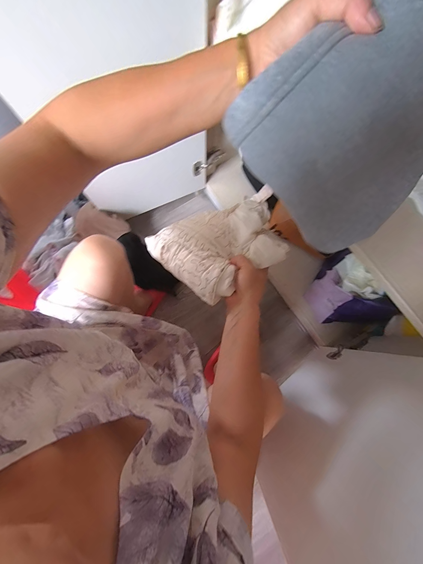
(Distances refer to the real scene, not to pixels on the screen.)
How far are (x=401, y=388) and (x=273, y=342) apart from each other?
1.575 ft

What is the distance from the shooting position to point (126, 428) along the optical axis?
21.4 cm

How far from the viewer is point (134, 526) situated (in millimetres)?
165

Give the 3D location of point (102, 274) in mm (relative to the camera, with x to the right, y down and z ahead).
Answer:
(-205, -14, 459)

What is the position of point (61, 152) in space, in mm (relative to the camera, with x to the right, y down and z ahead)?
(-142, -122, 230)

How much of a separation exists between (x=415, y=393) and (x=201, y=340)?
0.589 m

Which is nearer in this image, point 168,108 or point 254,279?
point 168,108

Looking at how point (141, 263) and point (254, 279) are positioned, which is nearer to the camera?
point (254, 279)

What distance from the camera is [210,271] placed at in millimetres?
385

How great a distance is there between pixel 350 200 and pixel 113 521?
32.6 centimetres

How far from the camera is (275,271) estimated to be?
0.826 metres

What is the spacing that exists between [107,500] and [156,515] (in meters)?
0.037

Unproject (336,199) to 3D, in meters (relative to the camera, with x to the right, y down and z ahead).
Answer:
(0.122, -0.080, 0.238)

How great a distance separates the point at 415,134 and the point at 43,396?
0.379 m

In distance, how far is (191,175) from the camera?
2.608 ft

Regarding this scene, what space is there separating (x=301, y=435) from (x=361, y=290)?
35.7cm

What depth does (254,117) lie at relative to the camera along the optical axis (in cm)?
18.7

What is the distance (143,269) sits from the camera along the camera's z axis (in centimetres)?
99.7

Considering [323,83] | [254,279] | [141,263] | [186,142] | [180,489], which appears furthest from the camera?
[141,263]

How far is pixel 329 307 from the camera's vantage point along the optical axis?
0.713m

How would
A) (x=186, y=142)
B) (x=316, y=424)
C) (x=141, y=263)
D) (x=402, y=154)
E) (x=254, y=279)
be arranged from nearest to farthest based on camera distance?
(x=402, y=154)
(x=254, y=279)
(x=316, y=424)
(x=186, y=142)
(x=141, y=263)

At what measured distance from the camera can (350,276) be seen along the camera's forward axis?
2.064 feet

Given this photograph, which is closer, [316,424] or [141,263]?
[316,424]
